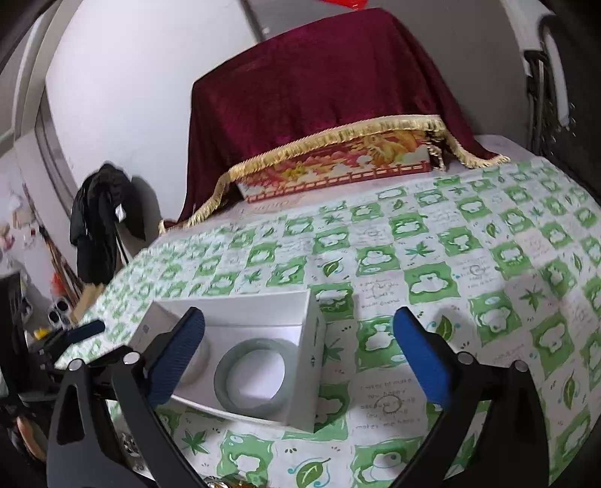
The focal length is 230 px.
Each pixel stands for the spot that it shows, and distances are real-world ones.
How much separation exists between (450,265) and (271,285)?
0.181m

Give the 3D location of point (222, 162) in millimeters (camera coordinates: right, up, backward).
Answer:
(-169, 186, -474)

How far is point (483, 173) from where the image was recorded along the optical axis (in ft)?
0.879

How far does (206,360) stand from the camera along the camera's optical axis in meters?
0.185

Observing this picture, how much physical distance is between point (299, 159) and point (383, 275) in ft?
0.970

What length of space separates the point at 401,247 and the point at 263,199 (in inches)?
13.72

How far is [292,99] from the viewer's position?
0.341 meters

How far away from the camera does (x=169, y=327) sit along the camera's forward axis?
8.96 inches

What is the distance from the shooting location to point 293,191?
467mm

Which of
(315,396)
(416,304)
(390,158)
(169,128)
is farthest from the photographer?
(169,128)

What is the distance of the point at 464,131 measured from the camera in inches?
11.11

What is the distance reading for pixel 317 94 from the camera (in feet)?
1.069

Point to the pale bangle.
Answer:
(203,355)

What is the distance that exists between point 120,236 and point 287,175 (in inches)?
36.69

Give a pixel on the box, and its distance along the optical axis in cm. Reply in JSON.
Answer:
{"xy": [312, 353], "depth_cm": 13.9}

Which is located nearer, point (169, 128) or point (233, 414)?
point (233, 414)

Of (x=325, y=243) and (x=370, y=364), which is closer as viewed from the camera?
(x=370, y=364)

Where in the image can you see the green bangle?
[252, 377]

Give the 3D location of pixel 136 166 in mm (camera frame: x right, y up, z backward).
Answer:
(-741, 361, -822)

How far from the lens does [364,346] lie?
15.3cm
